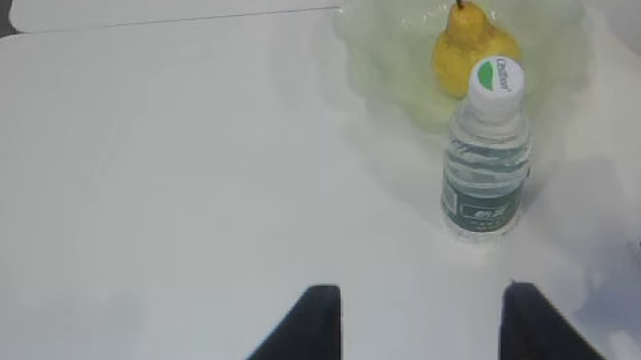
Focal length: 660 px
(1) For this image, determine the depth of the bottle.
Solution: 41.5 cm.
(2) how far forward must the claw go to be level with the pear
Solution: 43.4 cm.
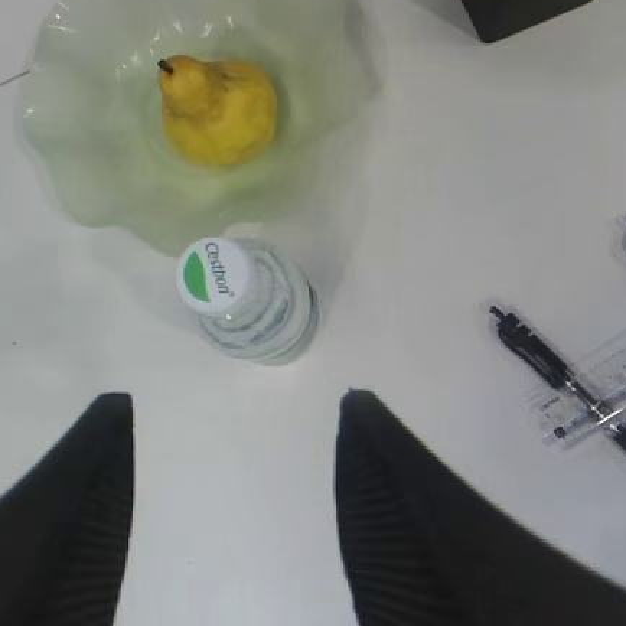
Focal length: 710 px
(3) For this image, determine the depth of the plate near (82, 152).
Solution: 47.1 cm.
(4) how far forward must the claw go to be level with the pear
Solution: 32.0 cm.
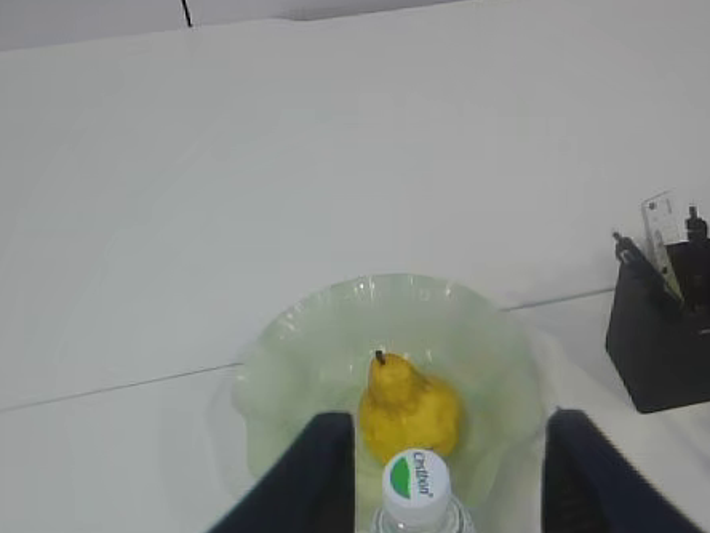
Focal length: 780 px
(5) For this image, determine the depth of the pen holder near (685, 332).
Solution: 53.1 cm.
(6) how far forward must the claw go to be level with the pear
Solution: 35.2 cm.
